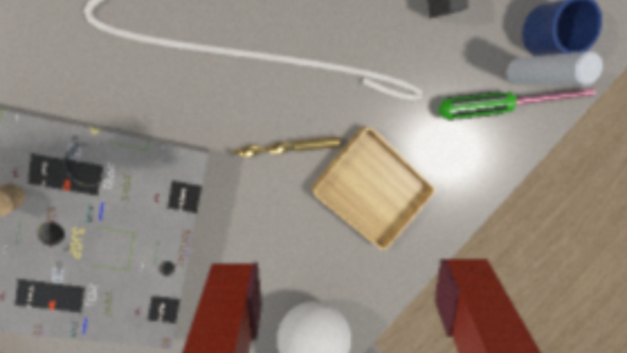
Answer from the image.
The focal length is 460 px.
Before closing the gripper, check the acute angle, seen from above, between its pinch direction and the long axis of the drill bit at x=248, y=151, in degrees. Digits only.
3

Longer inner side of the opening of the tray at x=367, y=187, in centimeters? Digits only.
7.2

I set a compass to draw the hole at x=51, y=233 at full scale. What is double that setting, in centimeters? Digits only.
1.6

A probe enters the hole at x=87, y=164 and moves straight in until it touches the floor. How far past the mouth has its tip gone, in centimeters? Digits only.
0.4

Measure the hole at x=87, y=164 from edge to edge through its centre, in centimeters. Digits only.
2.6

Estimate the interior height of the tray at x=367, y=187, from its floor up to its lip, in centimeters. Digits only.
1.0

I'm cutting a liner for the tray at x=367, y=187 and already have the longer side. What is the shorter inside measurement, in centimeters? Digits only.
6.0

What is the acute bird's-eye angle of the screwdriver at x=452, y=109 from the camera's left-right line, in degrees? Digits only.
6

